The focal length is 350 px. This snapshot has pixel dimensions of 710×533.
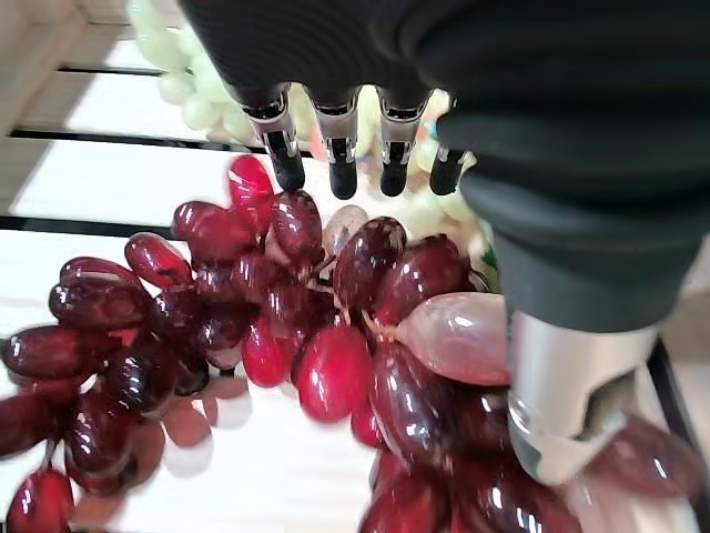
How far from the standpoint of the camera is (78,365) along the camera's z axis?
0.449ft

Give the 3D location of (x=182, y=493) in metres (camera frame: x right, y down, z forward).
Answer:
(-0.079, 0.092, 0.153)

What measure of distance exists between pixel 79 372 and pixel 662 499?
21.8 centimetres

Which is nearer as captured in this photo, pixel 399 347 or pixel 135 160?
pixel 399 347

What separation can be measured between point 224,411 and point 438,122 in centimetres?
16.0

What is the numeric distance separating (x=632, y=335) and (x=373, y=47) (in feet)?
0.236

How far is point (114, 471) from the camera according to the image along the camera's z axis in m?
0.137

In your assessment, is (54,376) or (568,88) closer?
(568,88)

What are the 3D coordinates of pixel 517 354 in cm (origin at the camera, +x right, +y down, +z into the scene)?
(3.3, 1.5, 7.4)

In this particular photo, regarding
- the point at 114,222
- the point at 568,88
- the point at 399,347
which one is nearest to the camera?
the point at 568,88

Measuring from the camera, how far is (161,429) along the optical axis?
0.164 m

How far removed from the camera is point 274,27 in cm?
6.6

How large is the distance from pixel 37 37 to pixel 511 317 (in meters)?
0.395

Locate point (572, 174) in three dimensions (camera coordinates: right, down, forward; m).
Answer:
(0.030, -0.016, 0.050)

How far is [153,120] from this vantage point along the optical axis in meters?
0.256

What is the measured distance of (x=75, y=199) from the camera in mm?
221

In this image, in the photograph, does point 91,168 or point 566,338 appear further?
point 91,168

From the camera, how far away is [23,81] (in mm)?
253

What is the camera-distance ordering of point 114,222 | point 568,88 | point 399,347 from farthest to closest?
point 114,222, point 399,347, point 568,88

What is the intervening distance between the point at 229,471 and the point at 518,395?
138 mm

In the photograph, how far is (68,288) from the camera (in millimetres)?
133

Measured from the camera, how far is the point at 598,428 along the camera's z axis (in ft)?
0.247

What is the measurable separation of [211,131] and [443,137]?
0.760 ft
